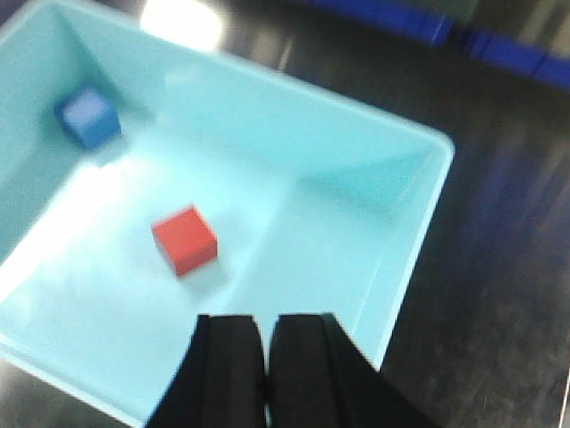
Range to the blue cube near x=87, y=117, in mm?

422 millimetres.

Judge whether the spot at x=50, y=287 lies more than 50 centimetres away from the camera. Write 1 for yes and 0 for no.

0

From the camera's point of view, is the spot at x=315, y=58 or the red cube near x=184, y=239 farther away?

The spot at x=315, y=58.

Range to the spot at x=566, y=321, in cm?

42.3 centimetres.

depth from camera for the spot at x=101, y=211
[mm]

416 millimetres.

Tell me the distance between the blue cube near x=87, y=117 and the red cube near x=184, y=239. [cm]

13.8 centimetres.

